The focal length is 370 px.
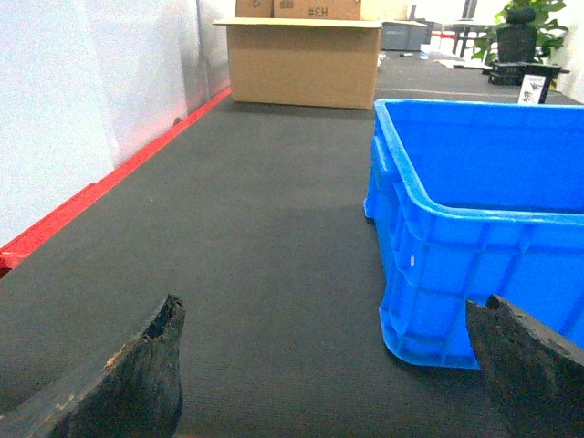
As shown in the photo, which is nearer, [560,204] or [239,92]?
[560,204]

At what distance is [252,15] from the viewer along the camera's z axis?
1.072m

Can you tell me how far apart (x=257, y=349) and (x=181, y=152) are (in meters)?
0.593

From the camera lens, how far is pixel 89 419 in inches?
2.60

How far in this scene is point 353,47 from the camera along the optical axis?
1.041 m

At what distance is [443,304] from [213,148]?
0.682m

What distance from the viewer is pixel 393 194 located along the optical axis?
0.353 meters

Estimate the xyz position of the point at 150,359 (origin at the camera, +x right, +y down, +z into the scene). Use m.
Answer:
(-0.033, 0.029, 0.080)

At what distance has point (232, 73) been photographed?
112.6cm

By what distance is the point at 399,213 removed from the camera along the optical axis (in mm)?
328

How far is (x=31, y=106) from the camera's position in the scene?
1.790ft

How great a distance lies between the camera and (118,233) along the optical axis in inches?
21.10

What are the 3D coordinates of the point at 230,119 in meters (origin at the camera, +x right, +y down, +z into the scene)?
(-0.198, -0.305, 1.040)

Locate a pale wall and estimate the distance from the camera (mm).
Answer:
(82,91), 651 mm

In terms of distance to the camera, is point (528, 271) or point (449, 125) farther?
point (449, 125)

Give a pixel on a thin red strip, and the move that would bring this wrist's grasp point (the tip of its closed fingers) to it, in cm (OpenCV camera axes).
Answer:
(100,182), offset (-38.4, -10.5, 59.0)

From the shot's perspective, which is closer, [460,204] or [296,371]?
[296,371]

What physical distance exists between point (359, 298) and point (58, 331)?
0.321 m

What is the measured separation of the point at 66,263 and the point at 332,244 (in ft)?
1.146
